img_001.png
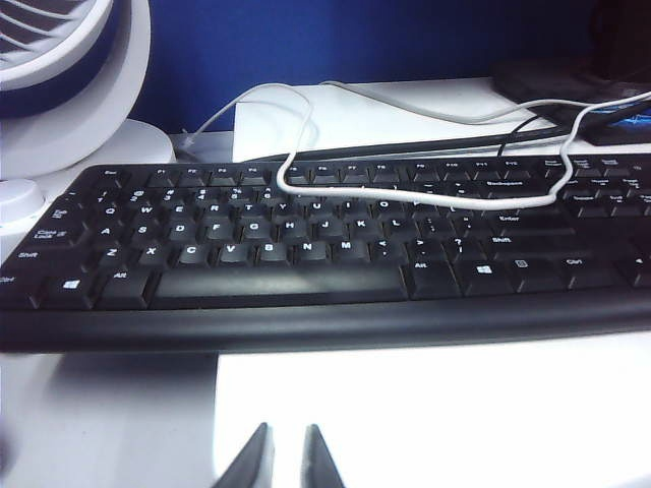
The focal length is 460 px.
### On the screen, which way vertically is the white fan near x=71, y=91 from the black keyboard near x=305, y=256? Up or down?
up

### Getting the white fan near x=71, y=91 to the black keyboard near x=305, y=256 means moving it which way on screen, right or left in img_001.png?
right

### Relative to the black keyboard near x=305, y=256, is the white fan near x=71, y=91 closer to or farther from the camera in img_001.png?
farther

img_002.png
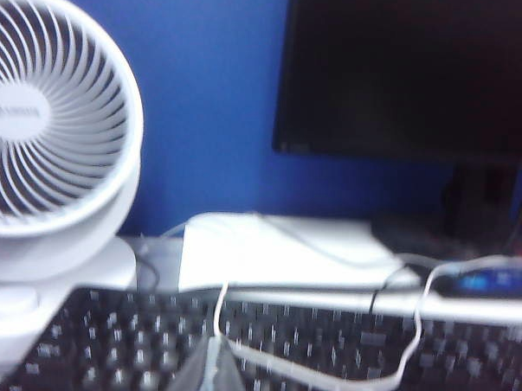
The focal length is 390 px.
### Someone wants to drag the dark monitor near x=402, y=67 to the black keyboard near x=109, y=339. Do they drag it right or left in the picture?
left

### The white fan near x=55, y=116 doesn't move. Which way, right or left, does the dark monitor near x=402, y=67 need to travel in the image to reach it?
left

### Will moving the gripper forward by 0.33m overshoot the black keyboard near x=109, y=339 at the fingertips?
Yes.

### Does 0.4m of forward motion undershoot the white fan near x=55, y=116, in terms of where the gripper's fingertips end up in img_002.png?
No.

